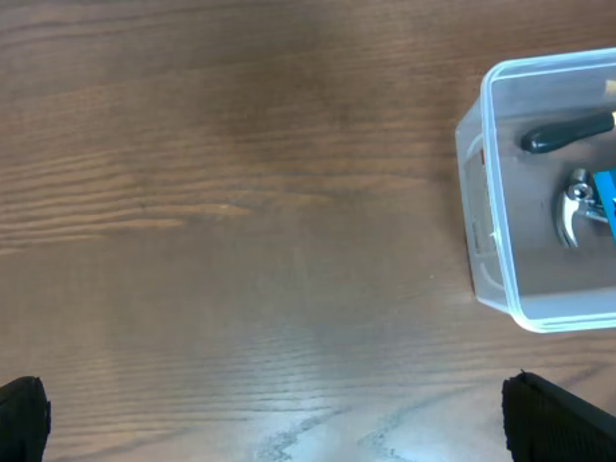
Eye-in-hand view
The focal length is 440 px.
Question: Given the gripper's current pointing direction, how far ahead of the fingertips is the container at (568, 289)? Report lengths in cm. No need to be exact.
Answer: Approx. 26 centimetres.

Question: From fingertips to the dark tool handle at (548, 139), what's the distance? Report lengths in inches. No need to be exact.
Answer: Approx. 15 inches.

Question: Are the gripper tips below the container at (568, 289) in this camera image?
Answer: Yes.

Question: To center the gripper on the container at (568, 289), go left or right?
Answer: Right.

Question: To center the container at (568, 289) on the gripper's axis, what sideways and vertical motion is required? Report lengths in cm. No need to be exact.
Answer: 24 centimetres right, 13 centimetres down.

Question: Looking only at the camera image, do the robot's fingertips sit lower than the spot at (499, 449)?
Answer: No.

